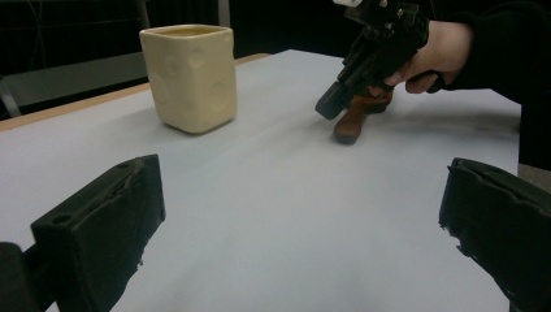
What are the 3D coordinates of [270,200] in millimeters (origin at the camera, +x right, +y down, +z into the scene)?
(-4, 38, 240)

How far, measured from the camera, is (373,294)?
0.554 feet

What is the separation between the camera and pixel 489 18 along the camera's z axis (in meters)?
0.297

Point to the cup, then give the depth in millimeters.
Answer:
(190, 74), 292 millimeters

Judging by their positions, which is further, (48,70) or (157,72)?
(48,70)

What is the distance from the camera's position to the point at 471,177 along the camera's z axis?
0.074 metres

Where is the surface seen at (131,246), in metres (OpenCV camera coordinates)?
(-0.039, 0.024, 0.075)

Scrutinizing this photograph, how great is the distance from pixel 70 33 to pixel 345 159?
1.725 meters

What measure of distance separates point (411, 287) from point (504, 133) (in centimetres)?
29.6

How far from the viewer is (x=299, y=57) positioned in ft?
2.206

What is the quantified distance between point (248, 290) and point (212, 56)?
9.26 inches

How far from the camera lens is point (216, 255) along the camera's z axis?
191 mm

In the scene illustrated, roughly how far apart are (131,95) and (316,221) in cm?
38.1

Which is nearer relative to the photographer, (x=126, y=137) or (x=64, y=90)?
(x=126, y=137)

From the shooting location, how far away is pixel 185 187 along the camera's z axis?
0.832 ft

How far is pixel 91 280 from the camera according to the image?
6.1 cm

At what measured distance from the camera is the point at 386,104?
1.333 ft

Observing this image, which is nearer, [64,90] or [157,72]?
[157,72]
